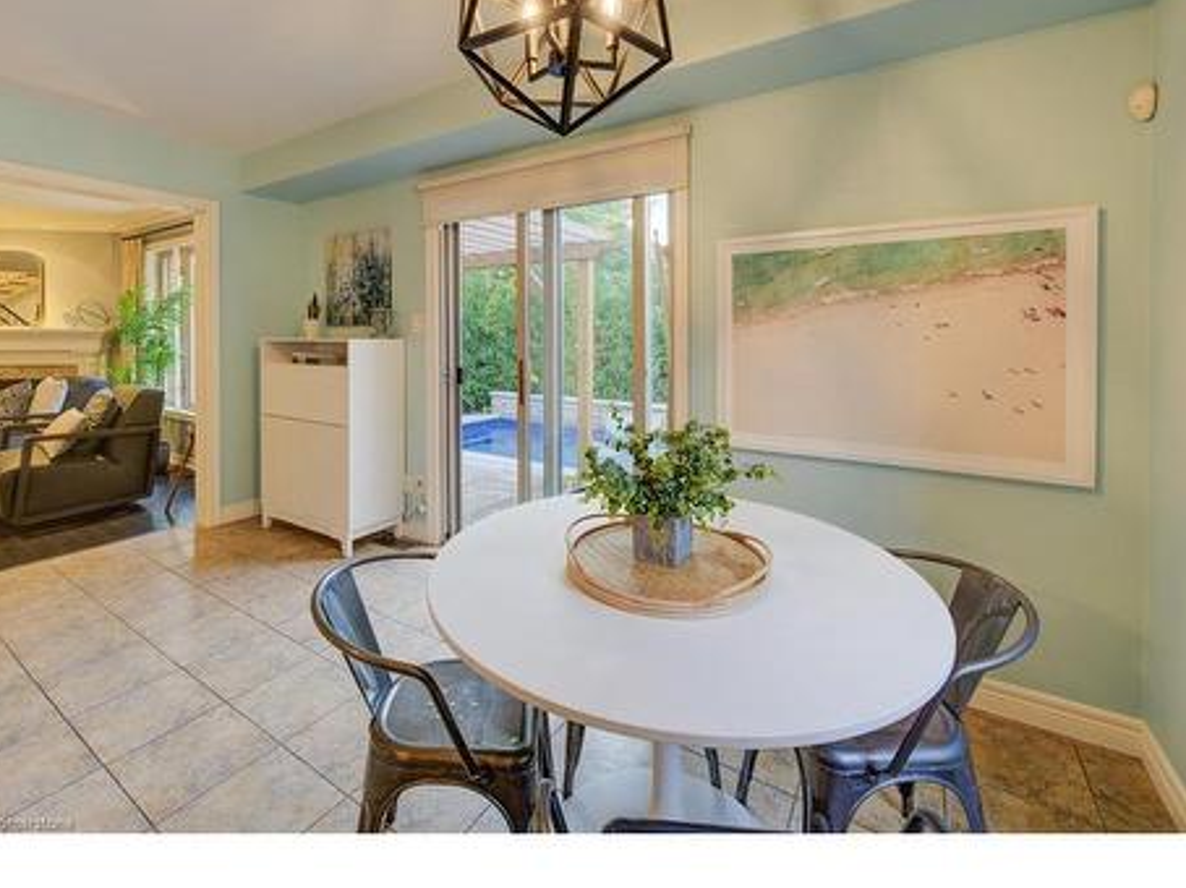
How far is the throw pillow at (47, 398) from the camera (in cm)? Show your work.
Opposite edges: (27, 413), (66, 379)
True size ≈ 40.7 cm
Size in the image = sqrt((66 - 27)^2 + (413 - 379)^2) = 52 px
Focal length ≈ 590 px
Distance from the camera = focal length * true size / size in the image = 590 * 40.7 / 52 = 461.8 cm
